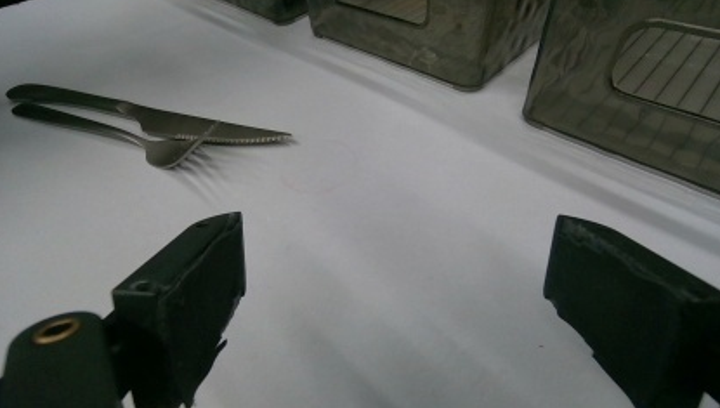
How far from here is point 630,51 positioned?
0.755 ft

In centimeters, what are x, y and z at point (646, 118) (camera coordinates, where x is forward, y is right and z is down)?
(15.9, 12.1, -3.6)

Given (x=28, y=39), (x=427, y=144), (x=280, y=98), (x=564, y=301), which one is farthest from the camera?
(x=28, y=39)

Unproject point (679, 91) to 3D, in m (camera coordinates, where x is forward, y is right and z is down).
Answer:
(0.203, 0.172, -0.061)

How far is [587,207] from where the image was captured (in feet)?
0.526

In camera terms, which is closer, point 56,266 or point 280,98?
point 56,266

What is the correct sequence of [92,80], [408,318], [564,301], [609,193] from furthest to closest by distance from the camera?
[92,80] → [609,193] → [408,318] → [564,301]

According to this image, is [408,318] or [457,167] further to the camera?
[457,167]

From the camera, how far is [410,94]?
229mm

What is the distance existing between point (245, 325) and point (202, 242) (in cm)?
7.8

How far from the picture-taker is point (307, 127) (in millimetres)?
217

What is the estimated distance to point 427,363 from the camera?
12.5cm

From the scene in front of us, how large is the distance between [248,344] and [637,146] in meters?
0.184

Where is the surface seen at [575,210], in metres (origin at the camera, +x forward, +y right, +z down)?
(0.160, 0.091, 0.003)

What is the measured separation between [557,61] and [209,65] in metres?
0.235

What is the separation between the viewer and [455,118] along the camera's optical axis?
0.209 m

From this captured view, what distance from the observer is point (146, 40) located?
1.060 feet

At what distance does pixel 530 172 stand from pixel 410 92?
9.0cm

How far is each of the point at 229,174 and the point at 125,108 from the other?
0.106m

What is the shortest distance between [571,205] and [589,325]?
92mm

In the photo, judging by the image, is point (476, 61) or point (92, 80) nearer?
point (476, 61)

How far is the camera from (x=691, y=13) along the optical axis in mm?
130

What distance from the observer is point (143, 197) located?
0.193 metres
